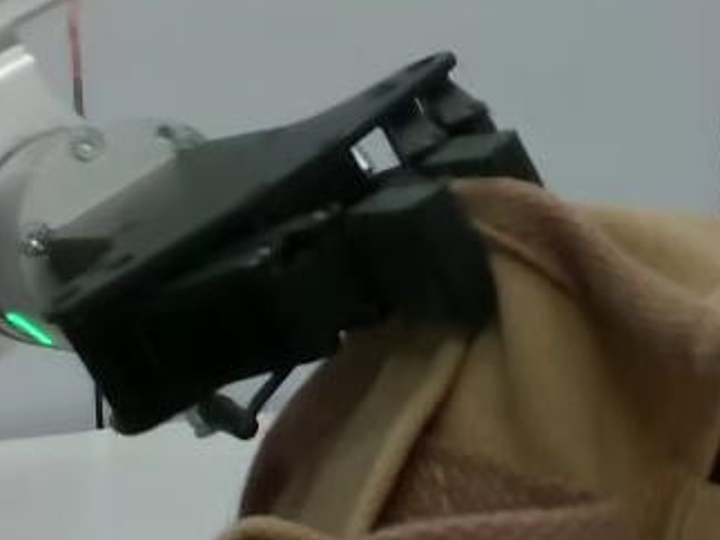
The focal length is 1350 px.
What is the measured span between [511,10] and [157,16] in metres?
0.213

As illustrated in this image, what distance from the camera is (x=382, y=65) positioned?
2.657ft

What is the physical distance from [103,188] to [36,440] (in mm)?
536

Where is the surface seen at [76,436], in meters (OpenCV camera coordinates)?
(-0.168, 0.099, 0.821)

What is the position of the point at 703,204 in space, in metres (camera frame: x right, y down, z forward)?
(0.229, -0.044, 0.891)

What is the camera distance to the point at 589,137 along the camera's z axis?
856mm

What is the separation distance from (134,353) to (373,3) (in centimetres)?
59.9

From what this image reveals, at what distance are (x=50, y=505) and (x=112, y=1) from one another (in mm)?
279

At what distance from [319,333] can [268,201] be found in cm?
2.9

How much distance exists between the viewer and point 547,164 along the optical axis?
85.6cm

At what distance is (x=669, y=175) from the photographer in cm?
87.8

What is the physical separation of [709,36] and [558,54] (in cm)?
10.3

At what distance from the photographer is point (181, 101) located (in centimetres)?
79.0

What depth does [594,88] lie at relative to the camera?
846 mm

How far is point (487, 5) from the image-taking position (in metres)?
0.813

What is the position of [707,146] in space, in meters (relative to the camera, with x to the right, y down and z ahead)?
(0.229, -0.081, 0.876)

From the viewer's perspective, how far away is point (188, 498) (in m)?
0.750

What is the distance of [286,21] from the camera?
0.788m
